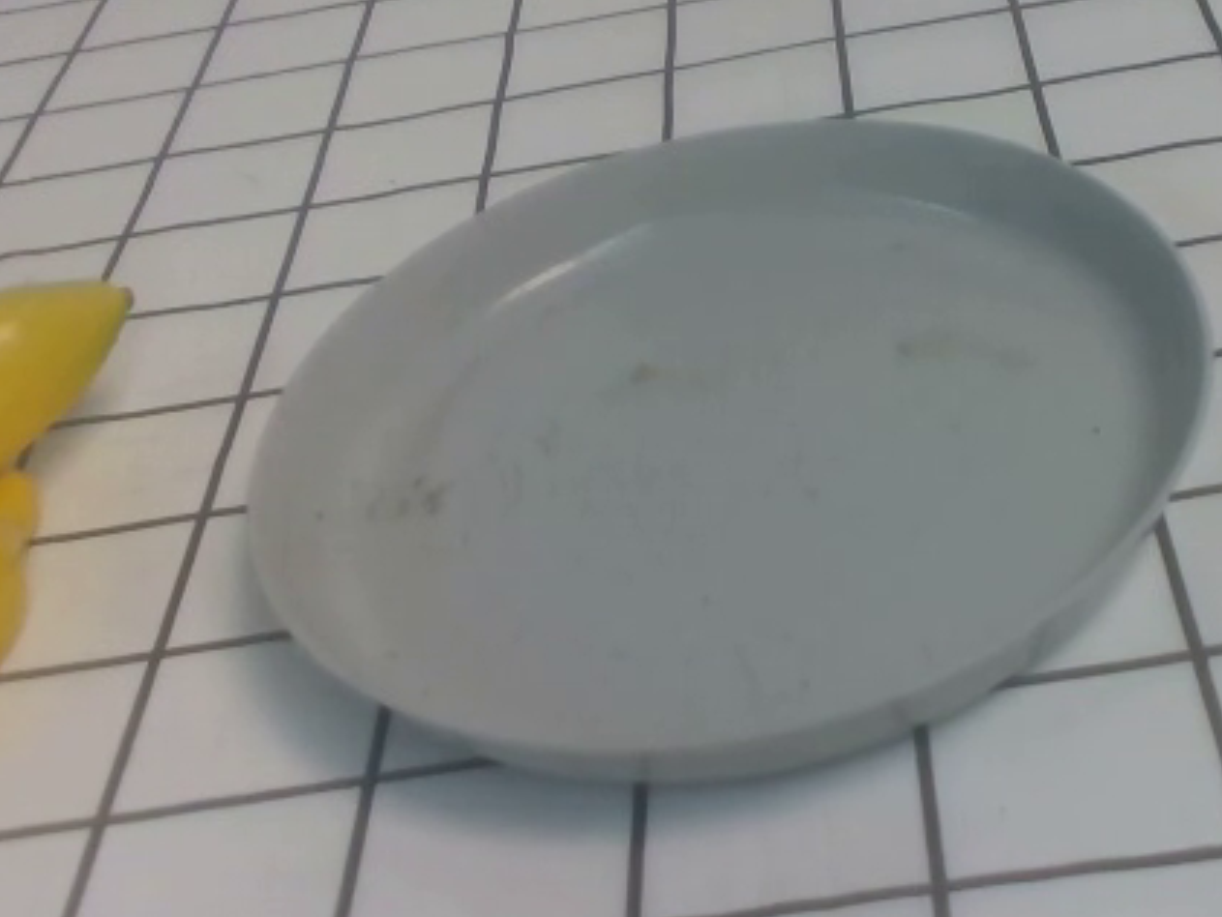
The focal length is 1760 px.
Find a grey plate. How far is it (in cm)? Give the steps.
Location: (738, 436)
Edge pixels: (255, 576), (1210, 337)
Apparent size = sqrt((1210 - 255)^2 + (576 - 337)^2) = 984 px
Actual size ≈ 18.7 cm
Distance = focal length * actual size / apparent size = 1760 * 18.7 / 984 = 33.4 cm
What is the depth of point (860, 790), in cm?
29.1
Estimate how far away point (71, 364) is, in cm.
37.7
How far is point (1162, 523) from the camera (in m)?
0.33
